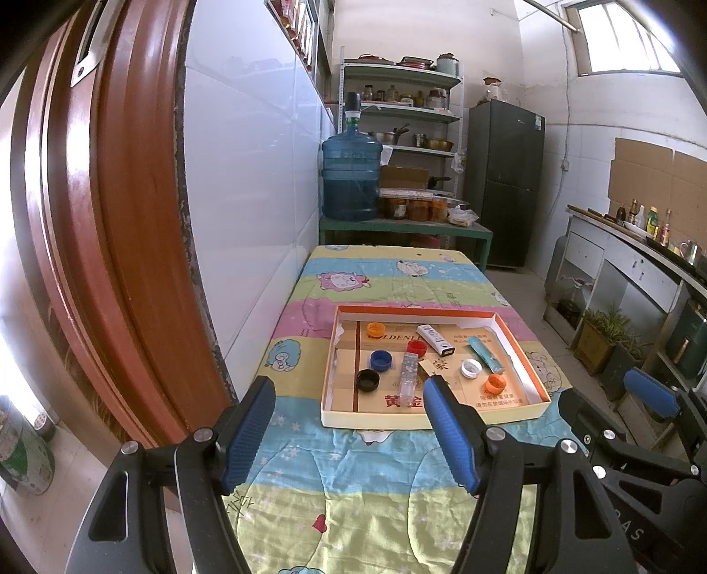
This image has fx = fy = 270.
**Pixel (429, 507) is less than 0.1 m from camera, true? Yes or no?**
no

**Which has the larger depth value, pixel (542, 353) or pixel (210, 448)?**
pixel (542, 353)

**Depth to pixel (558, 196), please.**
1.663 m

**Pixel (365, 486) is how far from the camera?**
0.228 m

**How far away does pixel (511, 259) sit from the point where this was shot?**
2.113 m

**Is pixel (261, 332) at less than 0.3 m from the camera? Yes or no?**
no

